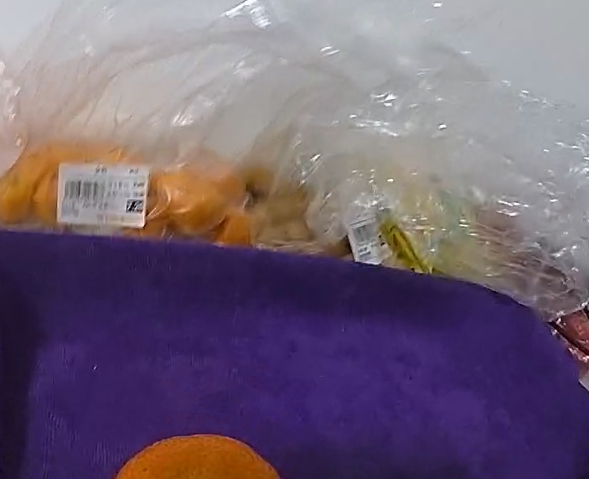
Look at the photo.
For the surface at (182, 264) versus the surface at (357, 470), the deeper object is the surface at (182, 264).
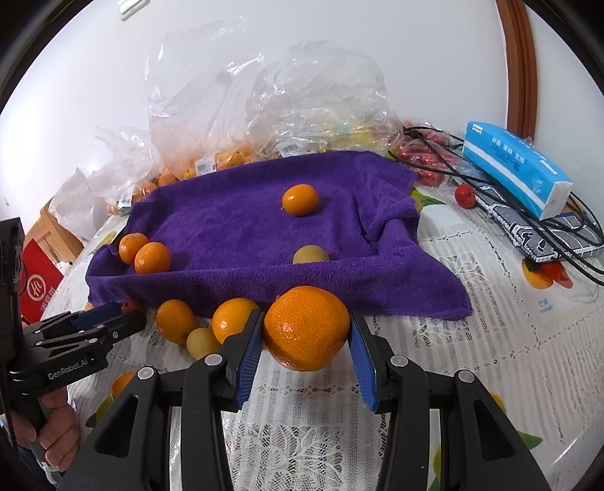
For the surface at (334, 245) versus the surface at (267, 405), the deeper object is the surface at (334, 245).
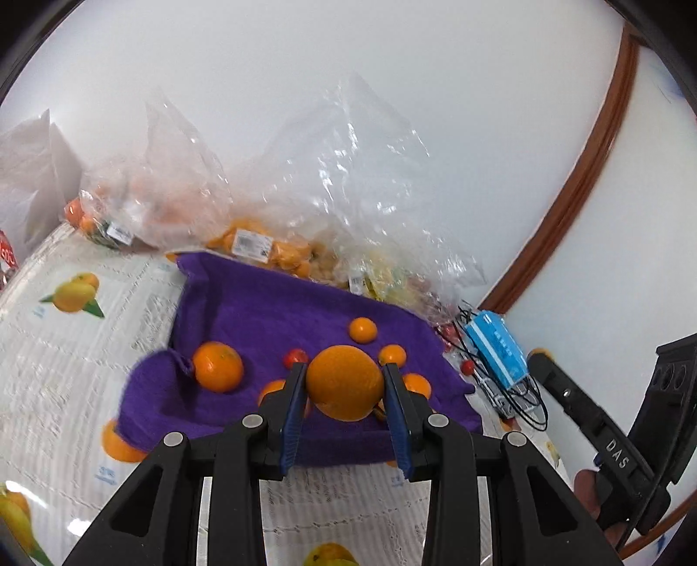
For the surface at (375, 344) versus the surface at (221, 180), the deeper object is the surface at (375, 344).
